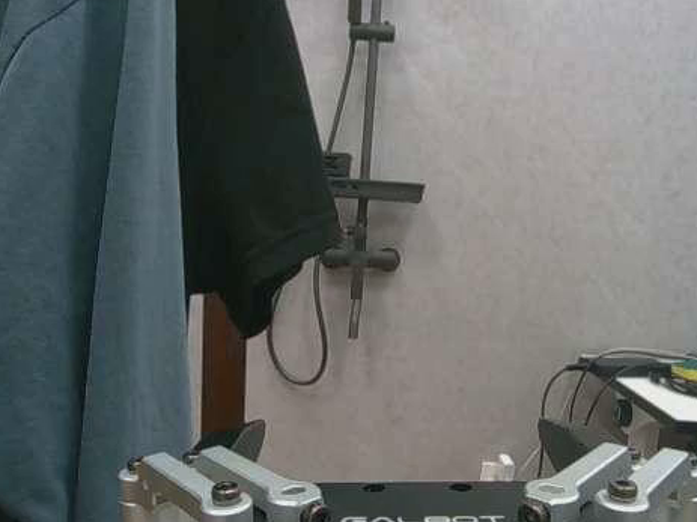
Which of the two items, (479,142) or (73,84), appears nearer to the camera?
(73,84)

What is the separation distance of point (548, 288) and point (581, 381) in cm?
23.7

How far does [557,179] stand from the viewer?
4.331 ft

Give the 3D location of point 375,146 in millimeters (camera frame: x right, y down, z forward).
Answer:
(67, -275, 1333)

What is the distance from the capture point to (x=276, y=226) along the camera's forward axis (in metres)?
0.374

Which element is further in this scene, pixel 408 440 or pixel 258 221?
pixel 408 440

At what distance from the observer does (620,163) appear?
131.4 cm

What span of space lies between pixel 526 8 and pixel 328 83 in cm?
49.8

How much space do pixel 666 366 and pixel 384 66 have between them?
36.22 inches

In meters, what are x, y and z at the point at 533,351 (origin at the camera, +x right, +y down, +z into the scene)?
(0.462, 0.226, 1.341)

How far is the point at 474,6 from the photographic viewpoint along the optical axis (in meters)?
1.305

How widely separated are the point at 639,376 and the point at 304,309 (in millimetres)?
762

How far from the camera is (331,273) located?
1340 mm

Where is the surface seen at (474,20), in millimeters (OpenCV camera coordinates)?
(301, -569, 1307)

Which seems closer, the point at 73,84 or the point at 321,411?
the point at 73,84

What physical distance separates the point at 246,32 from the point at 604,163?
1.174 metres

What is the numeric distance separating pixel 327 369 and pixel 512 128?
74.4 cm

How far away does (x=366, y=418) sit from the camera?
4.495 ft

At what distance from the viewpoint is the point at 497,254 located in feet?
4.375

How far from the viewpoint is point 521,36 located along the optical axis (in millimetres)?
1306

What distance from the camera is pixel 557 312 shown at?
133.5 centimetres
